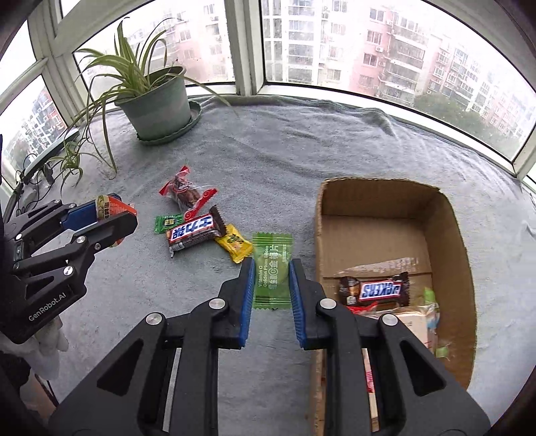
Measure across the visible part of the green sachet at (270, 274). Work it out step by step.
True size ≈ 4.9 cm
Edge pixels: (270, 309), (272, 232)
Apparent size = √((272 − 270)² + (309 − 232)²) = 77 px
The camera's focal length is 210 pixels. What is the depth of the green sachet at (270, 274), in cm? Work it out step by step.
Depth = focal length × true size ÷ apparent size = 210 × 4.9 ÷ 77 = 13.4 cm
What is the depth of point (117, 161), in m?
0.340
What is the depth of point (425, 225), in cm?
21.8
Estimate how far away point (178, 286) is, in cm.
20.9
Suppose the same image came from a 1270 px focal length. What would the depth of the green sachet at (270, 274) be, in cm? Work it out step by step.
Depth = focal length × true size ÷ apparent size = 1270 × 4.9 ÷ 77 = 80.8 cm
